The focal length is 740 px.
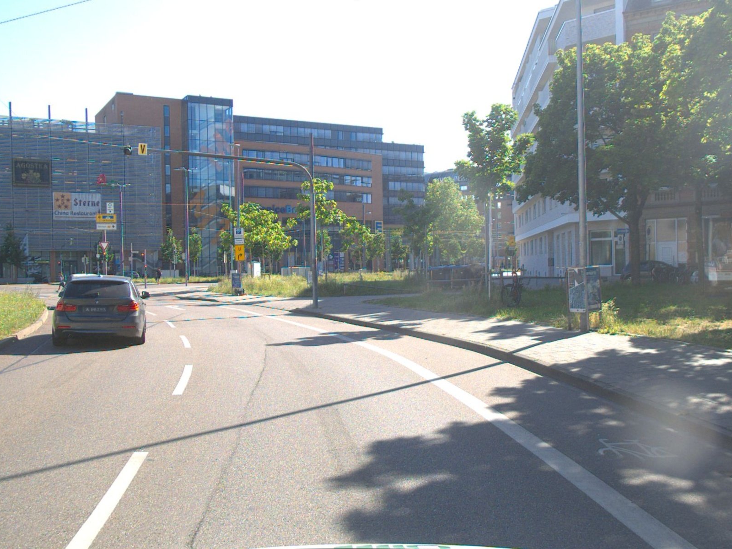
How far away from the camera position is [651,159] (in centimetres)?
2466

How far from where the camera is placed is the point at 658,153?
952 inches

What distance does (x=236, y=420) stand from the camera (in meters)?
7.55

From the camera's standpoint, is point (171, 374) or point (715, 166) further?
point (715, 166)

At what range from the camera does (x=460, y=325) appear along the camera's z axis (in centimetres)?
1759

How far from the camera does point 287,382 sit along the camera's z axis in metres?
10.2

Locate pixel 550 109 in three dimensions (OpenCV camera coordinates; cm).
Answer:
(813, -693, 3266)

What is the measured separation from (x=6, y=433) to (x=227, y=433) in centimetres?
210

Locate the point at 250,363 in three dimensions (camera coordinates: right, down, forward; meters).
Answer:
(-1.94, 1.41, 12.31)

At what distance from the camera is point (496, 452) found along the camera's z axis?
629 cm

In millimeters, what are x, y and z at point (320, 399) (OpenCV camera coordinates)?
(-540, 1417, 8795)

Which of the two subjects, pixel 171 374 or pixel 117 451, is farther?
pixel 171 374

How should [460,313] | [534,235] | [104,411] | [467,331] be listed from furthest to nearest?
[534,235] → [460,313] → [467,331] → [104,411]

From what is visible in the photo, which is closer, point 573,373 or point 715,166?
point 573,373

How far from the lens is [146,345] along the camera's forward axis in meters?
15.1

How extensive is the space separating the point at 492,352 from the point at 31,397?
7.63 m

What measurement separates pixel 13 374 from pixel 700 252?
22.5 metres

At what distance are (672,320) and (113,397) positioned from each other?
12.0 meters

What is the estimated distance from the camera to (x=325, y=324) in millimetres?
21510

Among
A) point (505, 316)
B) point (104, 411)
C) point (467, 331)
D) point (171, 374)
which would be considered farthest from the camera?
point (505, 316)

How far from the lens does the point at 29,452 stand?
6301mm

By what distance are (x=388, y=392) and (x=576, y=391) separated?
7.70ft

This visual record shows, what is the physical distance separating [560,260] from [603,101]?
29664 mm
